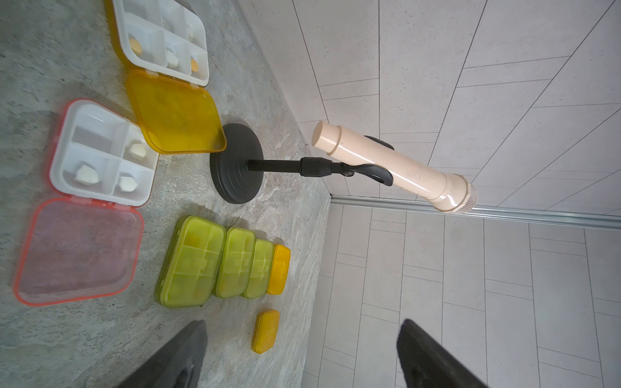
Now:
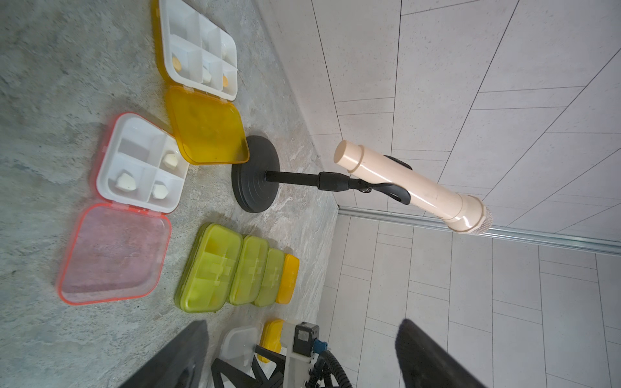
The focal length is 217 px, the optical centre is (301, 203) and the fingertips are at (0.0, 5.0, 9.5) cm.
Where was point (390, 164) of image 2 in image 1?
[370, 144]
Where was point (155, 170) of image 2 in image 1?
[118, 161]
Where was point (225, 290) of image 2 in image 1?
[210, 283]
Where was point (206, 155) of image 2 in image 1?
[177, 144]
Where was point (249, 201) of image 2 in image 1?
[231, 192]
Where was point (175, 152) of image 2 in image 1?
[142, 142]
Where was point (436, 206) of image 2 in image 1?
[420, 186]
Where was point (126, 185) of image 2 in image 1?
[87, 177]
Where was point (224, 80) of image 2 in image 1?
[192, 63]
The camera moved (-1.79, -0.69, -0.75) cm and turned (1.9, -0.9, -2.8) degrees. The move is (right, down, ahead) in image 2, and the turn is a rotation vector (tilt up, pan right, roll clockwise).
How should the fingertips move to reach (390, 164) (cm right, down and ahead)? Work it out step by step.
Same point in image 1: (370, 144)
Lens distortion: small
Corrected for the turn = (370, 144) rotated by (-1.9, 0.9, 2.8) degrees = (376, 155)
Disparity in x = 376 - 390 = -14 px
Pixels from centre = 376 - 301 = 75 px
Depth = (focal length * move right - pixels from centre * move ahead) / disparity = (217 * (-1.79) - 75 * (-0.75)) / (-14) = (-388.43 - (-56.25)) / (-14) = -332.18 / (-14) = 23.7 cm
Right of the camera: about 9.7 cm
Down from the camera: about -4.1 cm
Offset = (right, down, depth) - fingertips = (9.7, -4.1, 23.7) - (0.0, 5.0, 9.5) = (9.7, -9.1, 14.2) cm
Between the fingers? no
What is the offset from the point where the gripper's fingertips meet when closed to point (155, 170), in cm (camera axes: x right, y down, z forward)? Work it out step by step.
Same point in image 1: (118, 161)
Lens distortion: small
Corrected for the turn = (118, 161) rotated by (-1.9, 0.9, 2.8) degrees = (127, 160)
Disparity in x = 127 - 155 = -28 px
Pixels from centre = 127 - 301 = -174 px
Depth = (focal length * move right - pixels from centre * move ahead) / disparity = (217 * (-1.79) - (-174) * (-0.75)) / (-28) = (-388.43 - 130.5) / (-28) = -518.93 / (-28) = 18.5 cm
Right of the camera = (x - centre x) * depth / focal length = (155 - 301) * 18.5 / 217 = -12.4 cm
Down from the camera = (y - centre y) * depth / focal length = (170 - 203) * 18.5 / 217 = -2.8 cm
Offset = (right, down, depth) - fingertips = (-12.4, -2.8, 18.5) - (0.0, 5.0, 9.5) = (-12.4, -7.8, 9.0) cm
Between the fingers? no
